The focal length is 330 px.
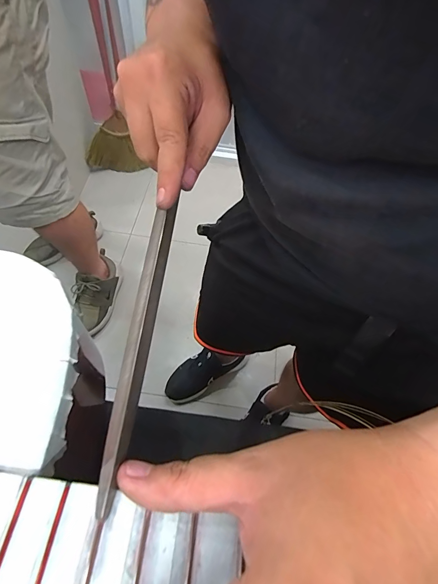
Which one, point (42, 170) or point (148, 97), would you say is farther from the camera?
point (42, 170)

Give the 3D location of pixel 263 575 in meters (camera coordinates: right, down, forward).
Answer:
(0.013, 0.085, 0.100)

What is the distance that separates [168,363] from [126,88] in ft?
3.040

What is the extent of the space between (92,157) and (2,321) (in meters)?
1.456

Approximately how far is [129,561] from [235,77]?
0.266m

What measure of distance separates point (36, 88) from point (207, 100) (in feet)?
2.130

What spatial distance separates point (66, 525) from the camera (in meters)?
0.140

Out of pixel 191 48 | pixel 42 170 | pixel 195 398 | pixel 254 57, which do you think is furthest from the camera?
pixel 195 398

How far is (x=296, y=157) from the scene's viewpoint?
0.200 m

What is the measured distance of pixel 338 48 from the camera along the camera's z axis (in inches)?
5.66

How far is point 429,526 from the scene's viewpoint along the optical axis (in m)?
0.111

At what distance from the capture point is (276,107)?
19.3cm

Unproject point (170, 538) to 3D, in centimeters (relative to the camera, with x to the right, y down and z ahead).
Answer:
(-2.0, 10.4, 14.1)

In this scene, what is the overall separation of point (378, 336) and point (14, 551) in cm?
28.8

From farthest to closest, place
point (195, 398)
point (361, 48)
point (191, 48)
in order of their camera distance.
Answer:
point (195, 398), point (191, 48), point (361, 48)

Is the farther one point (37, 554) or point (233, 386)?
point (233, 386)

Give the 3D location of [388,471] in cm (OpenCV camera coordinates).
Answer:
(6.0, 6.3, 11.8)

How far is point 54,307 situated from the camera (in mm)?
200

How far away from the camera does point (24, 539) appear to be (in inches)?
5.36

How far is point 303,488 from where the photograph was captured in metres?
0.115

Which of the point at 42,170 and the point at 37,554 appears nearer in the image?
the point at 37,554

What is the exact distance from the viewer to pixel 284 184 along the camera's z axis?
21.7 cm

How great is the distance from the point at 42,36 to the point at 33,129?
18.4 centimetres
